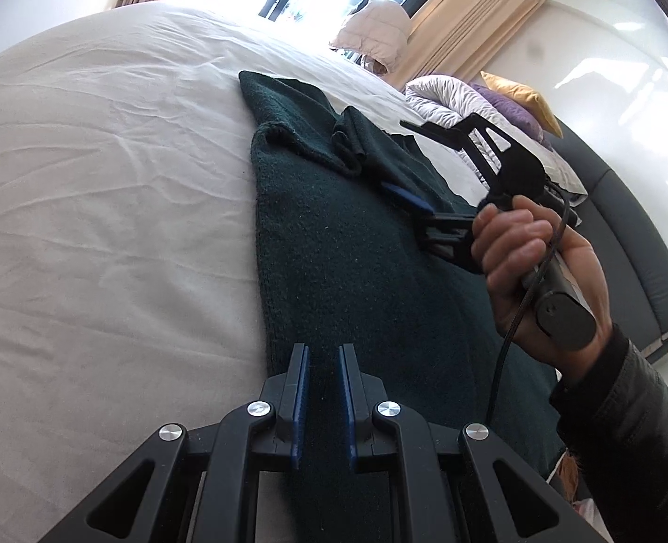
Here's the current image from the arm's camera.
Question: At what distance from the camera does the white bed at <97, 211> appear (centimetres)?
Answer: About 10.0 centimetres

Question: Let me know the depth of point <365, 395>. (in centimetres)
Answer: About 8.5 centimetres

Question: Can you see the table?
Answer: No

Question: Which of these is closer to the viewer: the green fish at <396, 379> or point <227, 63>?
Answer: The camera can't see the green fish from here.

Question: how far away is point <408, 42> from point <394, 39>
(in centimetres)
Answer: About 24.9 centimetres

